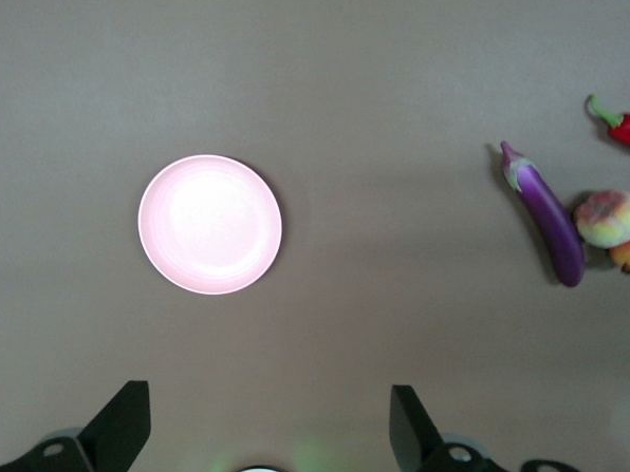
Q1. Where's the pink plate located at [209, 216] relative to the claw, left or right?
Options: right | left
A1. left

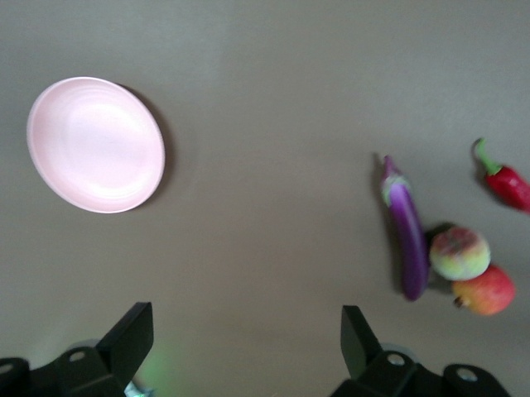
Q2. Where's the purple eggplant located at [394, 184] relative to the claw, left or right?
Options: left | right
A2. right

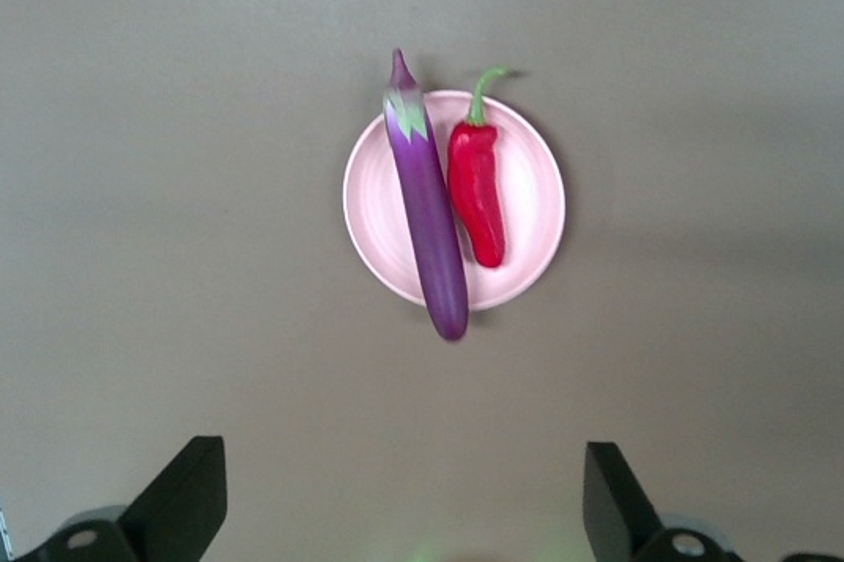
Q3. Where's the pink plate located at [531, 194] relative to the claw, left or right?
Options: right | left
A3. right

